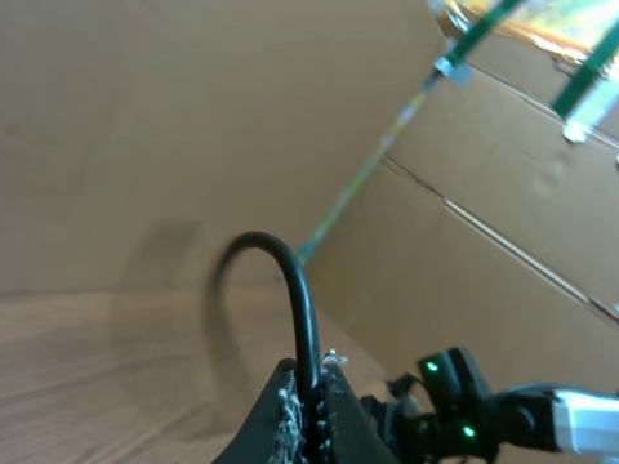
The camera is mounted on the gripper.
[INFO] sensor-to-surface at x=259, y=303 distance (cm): 99
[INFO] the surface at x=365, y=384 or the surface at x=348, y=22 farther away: surface at x=365, y=384
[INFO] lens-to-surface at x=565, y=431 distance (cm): 44
